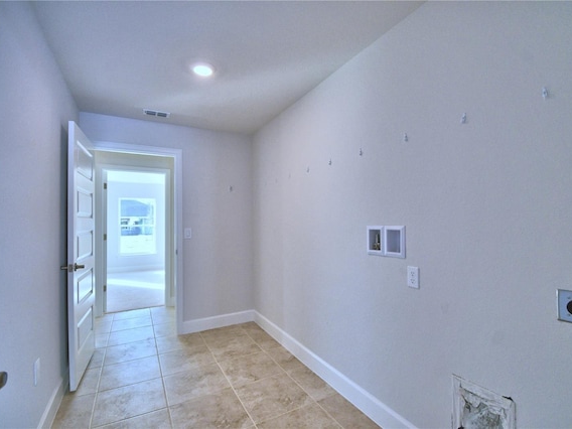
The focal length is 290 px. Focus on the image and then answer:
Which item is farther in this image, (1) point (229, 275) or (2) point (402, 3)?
(1) point (229, 275)

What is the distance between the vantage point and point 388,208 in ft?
5.88

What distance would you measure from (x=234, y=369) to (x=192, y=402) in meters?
0.51

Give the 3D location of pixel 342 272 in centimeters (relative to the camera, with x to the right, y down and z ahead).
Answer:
(44, 44, 220)

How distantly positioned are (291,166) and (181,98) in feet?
3.99

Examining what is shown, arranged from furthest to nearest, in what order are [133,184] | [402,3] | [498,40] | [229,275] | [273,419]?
[133,184] > [229,275] > [273,419] > [402,3] > [498,40]

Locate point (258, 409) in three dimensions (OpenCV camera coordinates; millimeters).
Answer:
(-195, 1392, 2065)

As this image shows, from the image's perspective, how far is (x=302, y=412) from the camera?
2017 mm

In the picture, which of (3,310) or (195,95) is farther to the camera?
(195,95)

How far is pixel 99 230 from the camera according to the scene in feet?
14.5

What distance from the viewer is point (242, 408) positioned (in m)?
2.08

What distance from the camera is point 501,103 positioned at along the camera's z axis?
1.22 m

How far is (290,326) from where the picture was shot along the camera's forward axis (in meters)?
2.97

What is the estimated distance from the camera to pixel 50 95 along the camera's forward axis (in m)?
2.05

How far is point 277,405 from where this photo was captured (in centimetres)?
210

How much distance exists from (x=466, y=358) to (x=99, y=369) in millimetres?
2965

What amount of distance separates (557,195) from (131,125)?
368 cm

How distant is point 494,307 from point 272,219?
7.93 ft

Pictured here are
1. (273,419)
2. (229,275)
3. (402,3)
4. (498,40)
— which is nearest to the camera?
(498,40)

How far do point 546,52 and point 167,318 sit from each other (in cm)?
449

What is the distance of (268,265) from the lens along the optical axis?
11.4 feet

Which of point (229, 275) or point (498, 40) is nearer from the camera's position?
point (498, 40)

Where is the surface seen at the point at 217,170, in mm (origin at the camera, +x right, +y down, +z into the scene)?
(-879, -564, 3720)
